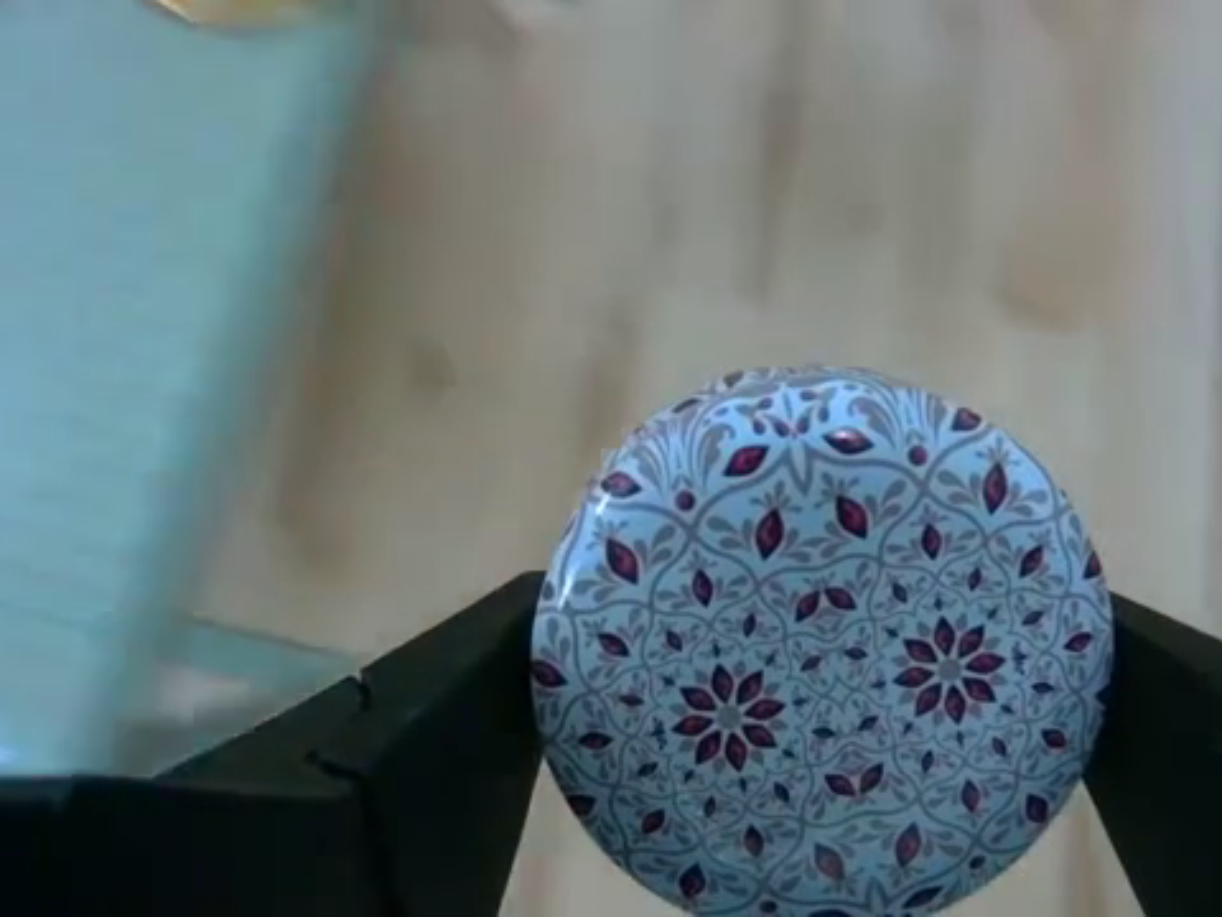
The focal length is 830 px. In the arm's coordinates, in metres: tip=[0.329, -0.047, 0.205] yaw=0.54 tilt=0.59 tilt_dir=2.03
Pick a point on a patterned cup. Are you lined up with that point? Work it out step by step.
Patterned cup: pixel (828, 632)
Spot straight below the gripper: (806, 610)
Error right in the picture ≈ -0.001 m
Error up in the picture ≈ -0.004 m
Picture right, in the arm's axes = (cos(yaw), sin(yaw)) = (cos(0.54), sin(0.54)) = (0.858, 0.514)
Picture up, in the arm's axes = (-sin(yaw), cos(yaw)) = (-0.514, 0.858)
Move = error right × picture right + error up × picture up = -0.001 × (0.858, 0.514) + (-0.004) × (-0.514, 0.858) = (0.001, -0.004) m
Target = tip + move = (0.329, -0.047) + (0.001, -0.004) = (0.330, -0.051) m
Distance to move = √(0.001² + (-0.004)²) = 0.004 m
Lined up (within 0.02 m)? 0.004 < 0.02, so yes
